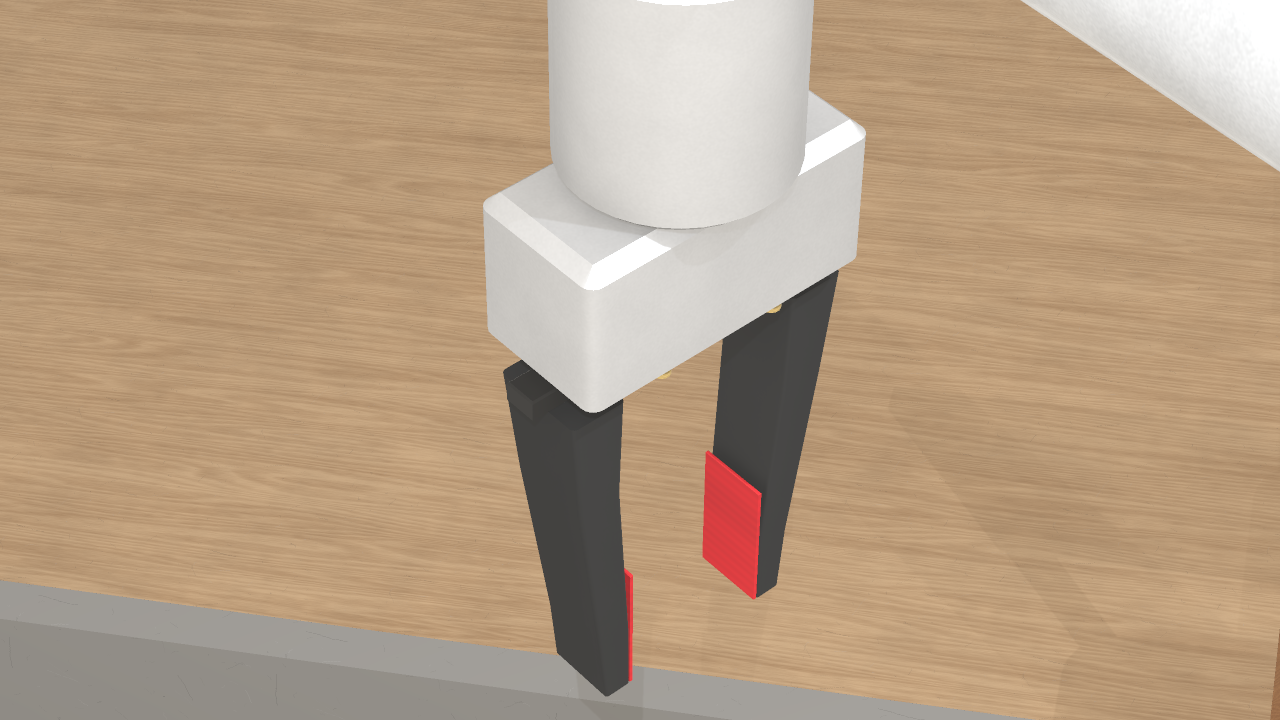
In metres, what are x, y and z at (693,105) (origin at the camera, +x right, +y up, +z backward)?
(0.011, 0.053, -0.600)

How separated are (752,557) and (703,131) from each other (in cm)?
17.3

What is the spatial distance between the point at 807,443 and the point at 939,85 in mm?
589

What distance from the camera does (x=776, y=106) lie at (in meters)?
0.61

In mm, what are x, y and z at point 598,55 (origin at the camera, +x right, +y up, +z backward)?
(-9, 63, -598)

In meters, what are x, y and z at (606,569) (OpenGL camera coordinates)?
(-0.008, -0.050, -0.698)

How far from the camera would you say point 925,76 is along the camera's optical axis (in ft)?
10.18

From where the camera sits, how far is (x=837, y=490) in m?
2.61

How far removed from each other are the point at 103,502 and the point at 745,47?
84.11 inches

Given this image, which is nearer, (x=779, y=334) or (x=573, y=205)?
(x=573, y=205)

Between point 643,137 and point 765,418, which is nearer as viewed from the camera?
point 643,137

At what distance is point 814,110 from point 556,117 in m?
0.07

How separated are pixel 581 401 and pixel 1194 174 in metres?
2.38

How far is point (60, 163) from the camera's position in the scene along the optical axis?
10.101ft

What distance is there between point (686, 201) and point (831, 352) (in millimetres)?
2148

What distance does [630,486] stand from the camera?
263.0cm

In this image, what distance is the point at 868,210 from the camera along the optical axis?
2927 millimetres

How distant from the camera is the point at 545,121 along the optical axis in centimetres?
308.3

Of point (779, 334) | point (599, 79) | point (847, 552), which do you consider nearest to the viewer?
point (599, 79)

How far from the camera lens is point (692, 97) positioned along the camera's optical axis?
59.8 centimetres

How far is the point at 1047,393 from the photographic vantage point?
2.69m

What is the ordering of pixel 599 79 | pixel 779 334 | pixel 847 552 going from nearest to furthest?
1. pixel 599 79
2. pixel 779 334
3. pixel 847 552
